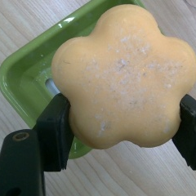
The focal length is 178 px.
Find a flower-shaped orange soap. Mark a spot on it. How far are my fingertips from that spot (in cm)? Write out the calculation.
Where the fingertips would meet: pixel (124, 108), depth ≈ 11.2 cm
Flower-shaped orange soap: pixel (126, 75), depth ≈ 6.7 cm
Ahead = object depth - fingertip depth = 6.7 - 11.2 = -4.5 cm
Right of the fingertips ≈ -0.3 cm
Down from the fingertips ≈ -1.5 cm
Total distance = √(ahead² + right² + down²) = √((-4.5)² + (-0.3)² + (-1.5)²) = 4.8 cm
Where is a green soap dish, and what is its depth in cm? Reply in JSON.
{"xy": [25, 78], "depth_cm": 14.3}
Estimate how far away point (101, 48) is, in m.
0.066
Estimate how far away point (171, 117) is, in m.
0.070
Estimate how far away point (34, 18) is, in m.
0.161
